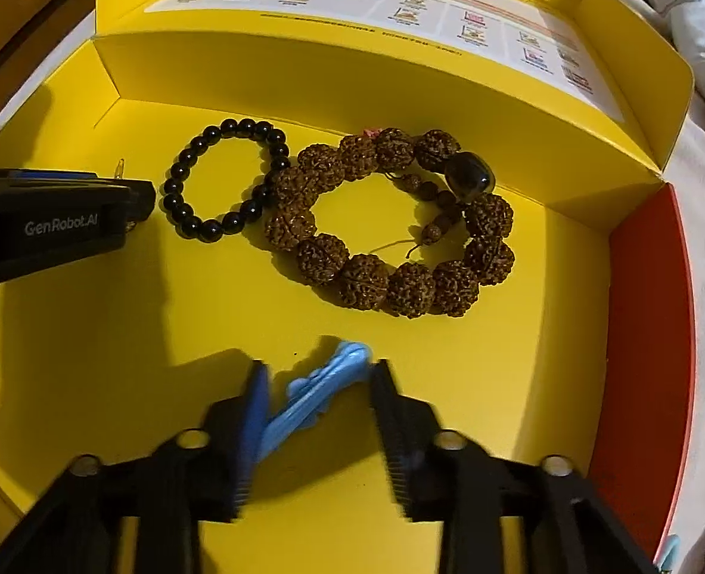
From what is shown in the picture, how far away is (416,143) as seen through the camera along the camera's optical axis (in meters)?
0.16

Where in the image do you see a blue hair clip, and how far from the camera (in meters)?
(320, 395), 0.120 meters

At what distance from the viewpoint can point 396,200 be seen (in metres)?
0.16

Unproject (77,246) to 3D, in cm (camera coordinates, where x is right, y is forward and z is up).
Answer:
(-6.5, 6.9, 1.0)

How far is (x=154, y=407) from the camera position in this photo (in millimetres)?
123

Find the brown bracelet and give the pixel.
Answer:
(385,231)

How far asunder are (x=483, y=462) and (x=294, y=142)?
16.2 cm

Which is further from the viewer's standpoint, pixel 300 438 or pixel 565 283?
pixel 565 283

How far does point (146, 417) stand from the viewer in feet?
0.40

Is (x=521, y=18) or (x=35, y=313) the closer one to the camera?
(x=35, y=313)

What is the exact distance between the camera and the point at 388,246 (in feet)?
0.51

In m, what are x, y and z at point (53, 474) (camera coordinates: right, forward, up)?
(-0.129, 0.107, -0.085)

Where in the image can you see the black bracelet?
(227, 183)

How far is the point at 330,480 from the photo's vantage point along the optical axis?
0.387ft

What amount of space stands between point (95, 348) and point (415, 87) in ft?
0.59

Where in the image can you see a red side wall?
(648, 350)

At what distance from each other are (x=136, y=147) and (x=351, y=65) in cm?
12.9

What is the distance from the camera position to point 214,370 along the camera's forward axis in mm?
131

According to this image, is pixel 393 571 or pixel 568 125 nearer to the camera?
pixel 393 571

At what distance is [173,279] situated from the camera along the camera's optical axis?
0.14 metres

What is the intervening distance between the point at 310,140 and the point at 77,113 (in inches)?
6.00
